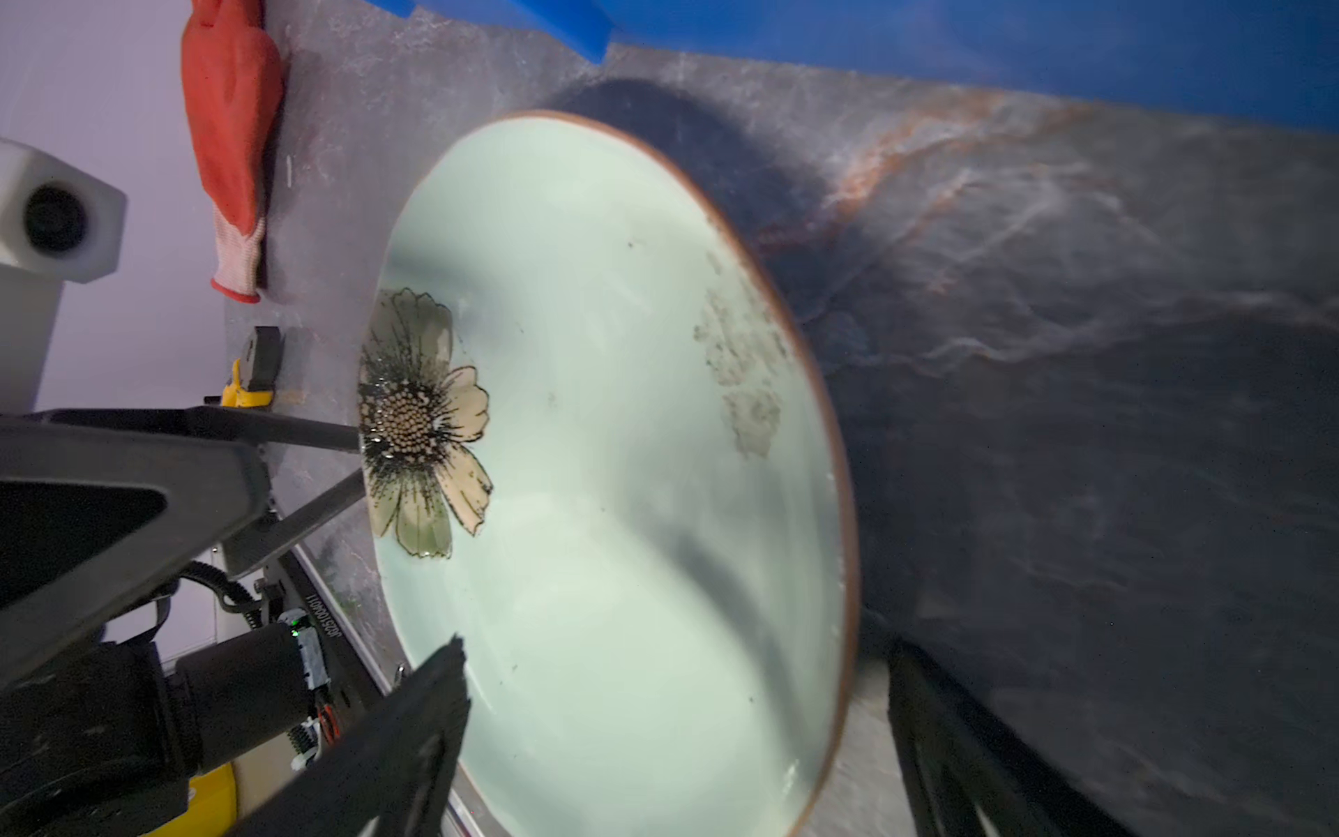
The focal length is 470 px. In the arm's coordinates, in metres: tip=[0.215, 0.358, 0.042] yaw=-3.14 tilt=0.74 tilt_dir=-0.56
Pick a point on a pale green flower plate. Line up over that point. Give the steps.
Pale green flower plate: pixel (607, 466)
Spot straight below the gripper: (721, 627)
Gap right in the image ≈ -0.038 m
Gap up in the image ≈ 0.031 m
Image right, in the arm's axes = (cos(yaw), sin(yaw)) = (cos(-3.14), sin(-3.14)) = (-1.000, -0.002)
Image up, in the arm's axes = (-sin(yaw), cos(yaw)) = (0.002, -1.000)
Move = gap right · image right + gap up · image up = -0.038 · (-1.000, -0.002) + 0.031 · (0.002, -1.000) = (0.038, -0.031) m
Goal = tip + move = (0.215, 0.358) + (0.038, -0.031) = (0.253, 0.327) m
Length of the move = √(0.038² + (-0.031)²) = 0.049 m
Already lined up (within 0.02 m)? 0.049 ≥ 0.02, so no
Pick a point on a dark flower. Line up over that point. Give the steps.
Dark flower: pixel (420, 399)
Spot straight below the gripper: (721, 627)
Gap right in the image ≈ -0.136 m
Gap up in the image ≈ 0.043 m
Image right, in the arm's axes = (cos(yaw), sin(yaw)) = (cos(-3.14), sin(-3.14)) = (-1.000, -0.002)
Image up, in the arm's axes = (-sin(yaw), cos(yaw)) = (0.002, -1.000)
Move = gap right · image right + gap up · image up = -0.136 · (-1.000, -0.002) + 0.043 · (0.002, -1.000) = (0.136, -0.043) m
Goal = tip + move = (0.215, 0.358) + (0.136, -0.043) = (0.351, 0.315) m
Length of the move = √(0.136² + (-0.043)²) = 0.143 m
Already lined up (within 0.02 m)? 0.143 ≥ 0.02, so no
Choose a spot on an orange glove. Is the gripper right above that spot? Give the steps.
Orange glove: pixel (230, 54)
Spot straight below the gripper: (721, 627)
Gap right in the image ≈ -0.333 m
Gap up in the image ≈ 0.224 m
Image right, in the arm's axes = (cos(yaw), sin(yaw)) = (cos(-3.14), sin(-3.14)) = (-1.000, -0.002)
Image up, in the arm's axes = (-sin(yaw), cos(yaw)) = (0.002, -1.000)
Move = gap right · image right + gap up · image up = -0.333 · (-1.000, -0.002) + 0.224 · (0.002, -1.000) = (0.333, -0.223) m
Goal = tip + move = (0.215, 0.358) + (0.333, -0.223) = (0.548, 0.135) m
Length of the move = √(0.333² + (-0.223)²) = 0.401 m
Lined up (within 0.02 m)? 0.401 ≥ 0.02, so no
